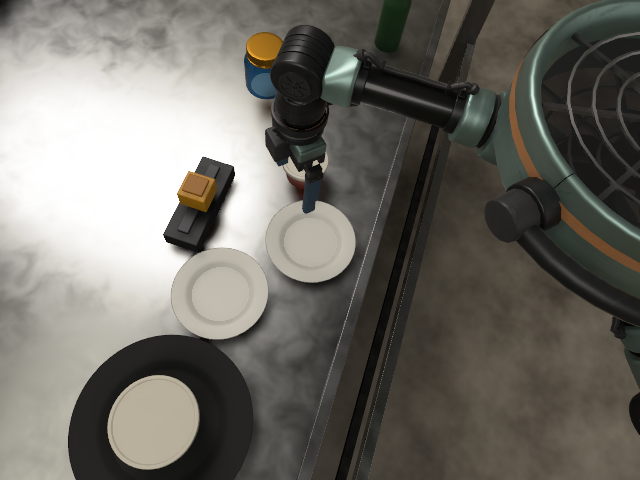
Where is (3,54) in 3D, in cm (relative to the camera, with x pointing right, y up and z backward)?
(-68.2, 40.0, -105.9)

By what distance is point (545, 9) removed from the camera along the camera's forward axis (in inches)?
101.60

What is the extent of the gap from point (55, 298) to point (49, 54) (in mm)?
564

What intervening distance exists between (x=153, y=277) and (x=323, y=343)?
32.7 cm

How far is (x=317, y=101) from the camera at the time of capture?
0.547 m

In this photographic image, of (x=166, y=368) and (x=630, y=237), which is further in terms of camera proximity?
(x=166, y=368)

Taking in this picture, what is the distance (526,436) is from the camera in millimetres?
1691

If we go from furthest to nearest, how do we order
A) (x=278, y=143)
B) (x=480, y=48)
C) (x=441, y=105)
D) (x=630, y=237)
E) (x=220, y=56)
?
(x=480, y=48), (x=220, y=56), (x=278, y=143), (x=441, y=105), (x=630, y=237)

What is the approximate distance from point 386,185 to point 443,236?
3.494ft

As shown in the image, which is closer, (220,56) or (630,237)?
(630,237)

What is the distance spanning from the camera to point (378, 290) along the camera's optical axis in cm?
186.5

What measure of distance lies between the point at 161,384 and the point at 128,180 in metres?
0.425

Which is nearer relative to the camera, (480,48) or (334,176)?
(334,176)

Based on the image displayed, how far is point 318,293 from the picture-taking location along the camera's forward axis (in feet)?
2.943

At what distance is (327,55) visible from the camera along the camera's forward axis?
510 millimetres

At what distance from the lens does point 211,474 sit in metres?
0.746

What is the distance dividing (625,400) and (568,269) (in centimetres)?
181.2

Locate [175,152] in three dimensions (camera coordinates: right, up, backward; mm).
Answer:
(-292, 177, -994)

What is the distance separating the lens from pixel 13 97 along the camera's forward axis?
3.333ft

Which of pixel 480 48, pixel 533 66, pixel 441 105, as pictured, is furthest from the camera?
pixel 480 48

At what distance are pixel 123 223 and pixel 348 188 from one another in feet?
1.438

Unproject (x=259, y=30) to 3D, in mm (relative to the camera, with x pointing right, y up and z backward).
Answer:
(-141, 489, -1148)

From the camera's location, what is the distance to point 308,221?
950mm
